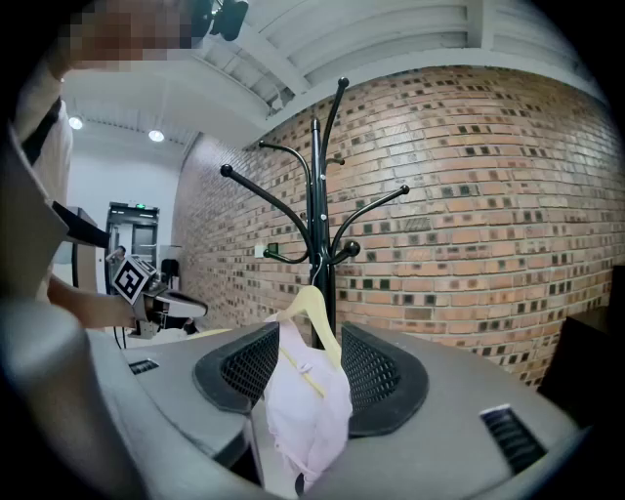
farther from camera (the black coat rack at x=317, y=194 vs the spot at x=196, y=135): the spot at x=196, y=135
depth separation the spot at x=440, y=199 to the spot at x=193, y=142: 3.43 m
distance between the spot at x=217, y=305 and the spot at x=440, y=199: 2.29 m
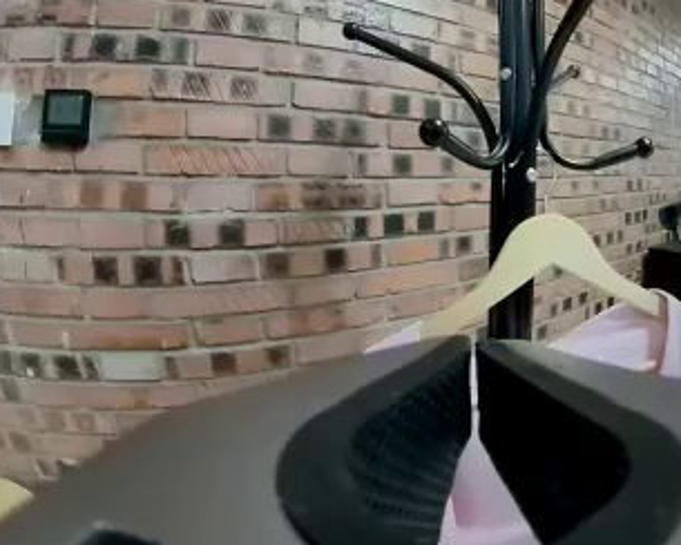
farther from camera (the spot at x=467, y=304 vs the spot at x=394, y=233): the spot at x=394, y=233
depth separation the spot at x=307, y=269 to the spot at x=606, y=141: 0.11 m
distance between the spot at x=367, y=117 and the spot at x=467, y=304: 0.50 m
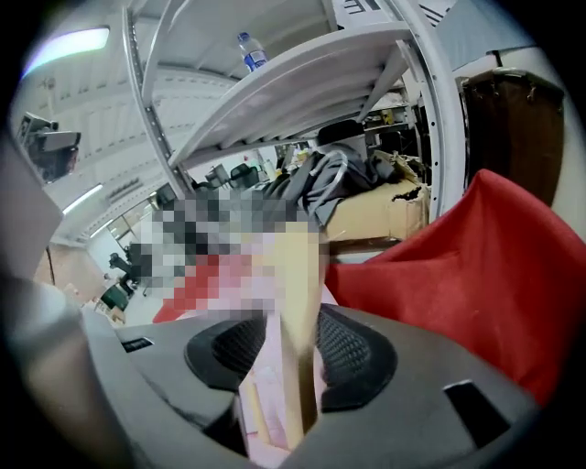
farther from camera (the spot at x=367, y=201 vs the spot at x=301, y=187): the spot at x=301, y=187
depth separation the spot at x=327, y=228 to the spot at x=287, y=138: 0.57 m
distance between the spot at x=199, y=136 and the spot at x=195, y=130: 0.03 m
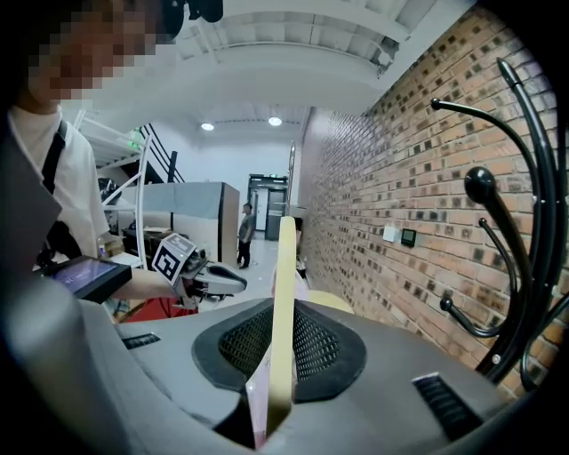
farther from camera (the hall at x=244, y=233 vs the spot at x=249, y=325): the hall at x=244, y=233
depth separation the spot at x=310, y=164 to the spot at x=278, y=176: 2.93 m
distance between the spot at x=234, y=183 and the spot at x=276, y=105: 4.40 m
